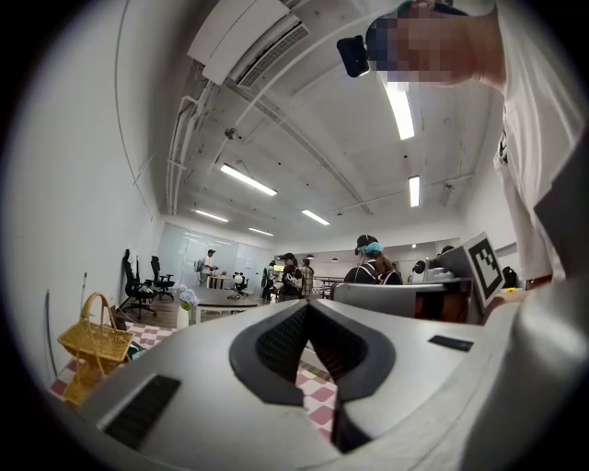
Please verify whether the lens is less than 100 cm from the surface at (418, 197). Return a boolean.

False

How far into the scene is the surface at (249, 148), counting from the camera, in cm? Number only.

253

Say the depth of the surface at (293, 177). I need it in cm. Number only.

338

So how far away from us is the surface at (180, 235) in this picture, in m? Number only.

3.90

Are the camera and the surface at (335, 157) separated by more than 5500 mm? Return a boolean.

False

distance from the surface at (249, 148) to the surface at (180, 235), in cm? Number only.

392

